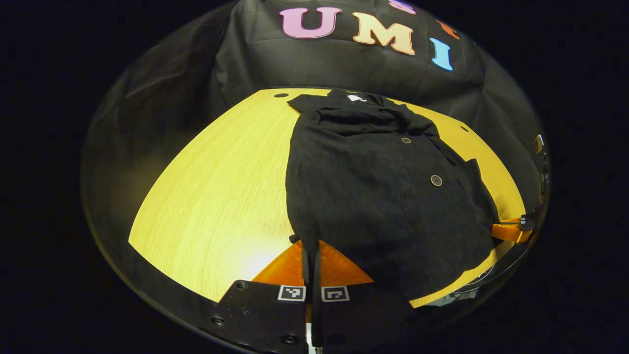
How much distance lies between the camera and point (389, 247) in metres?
0.12

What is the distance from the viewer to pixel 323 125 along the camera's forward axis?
268 millimetres

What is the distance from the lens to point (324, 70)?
23.55 inches

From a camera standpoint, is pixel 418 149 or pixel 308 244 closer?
pixel 308 244

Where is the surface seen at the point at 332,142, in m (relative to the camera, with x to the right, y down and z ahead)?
(0.029, -0.064, 0.232)

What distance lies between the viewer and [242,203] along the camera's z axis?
0.16m

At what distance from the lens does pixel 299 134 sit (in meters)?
0.25

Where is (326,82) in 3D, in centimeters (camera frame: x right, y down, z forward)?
(6.0, -55.9, 65.3)

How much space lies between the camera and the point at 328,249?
11.5 centimetres

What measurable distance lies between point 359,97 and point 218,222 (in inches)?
20.43

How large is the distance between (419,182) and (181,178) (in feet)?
1.18

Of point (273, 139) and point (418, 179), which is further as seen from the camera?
point (273, 139)

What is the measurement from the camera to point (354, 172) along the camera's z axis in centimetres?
19.1

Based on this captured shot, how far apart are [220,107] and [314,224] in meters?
0.92

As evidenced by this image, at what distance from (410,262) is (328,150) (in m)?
0.19

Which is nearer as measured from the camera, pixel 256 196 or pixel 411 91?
pixel 256 196

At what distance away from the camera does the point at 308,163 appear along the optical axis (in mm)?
199

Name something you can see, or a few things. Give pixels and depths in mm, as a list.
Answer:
- yellow wood-grain table [211,196]: 162 mm
- black textured button-front garment [383,187]: 171 mm
- small white label [355,98]: 421 mm
